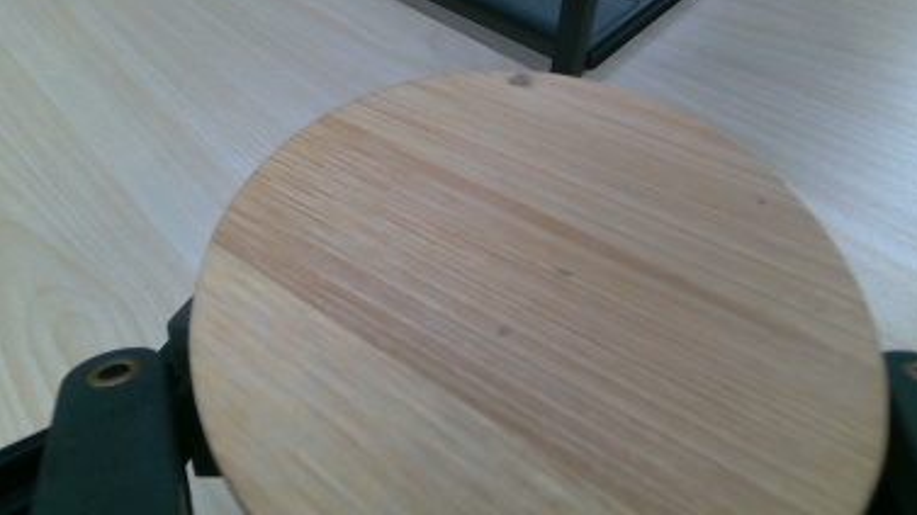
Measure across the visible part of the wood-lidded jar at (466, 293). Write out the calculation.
Real span ~ 7.3 cm
Edge pixels: (198, 293), (859, 293)
Span in pixels = 859 - 198 = 661 px
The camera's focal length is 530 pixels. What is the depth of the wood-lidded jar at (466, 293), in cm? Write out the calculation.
Distance from the camera = focal length * real span / span in pixels = 530 * 7.3 / 661 = 5.9 cm
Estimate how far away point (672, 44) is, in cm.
23.1
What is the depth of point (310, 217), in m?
0.063
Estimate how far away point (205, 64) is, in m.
0.228
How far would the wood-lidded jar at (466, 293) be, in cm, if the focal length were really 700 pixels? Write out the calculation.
Distance from the camera = focal length * real span / span in pixels = 700 * 7.3 / 661 = 7.7 cm
